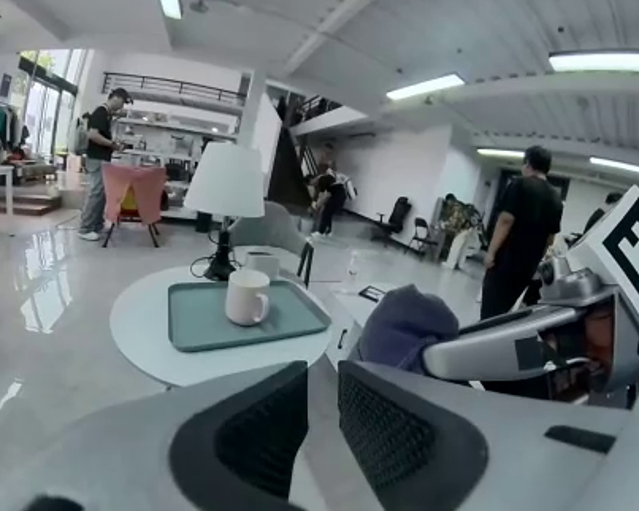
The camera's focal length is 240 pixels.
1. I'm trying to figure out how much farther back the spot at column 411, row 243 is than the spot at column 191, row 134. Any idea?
5.5 ft
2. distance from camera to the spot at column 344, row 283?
4.3 ft
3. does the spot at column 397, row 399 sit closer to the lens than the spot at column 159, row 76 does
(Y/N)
Y
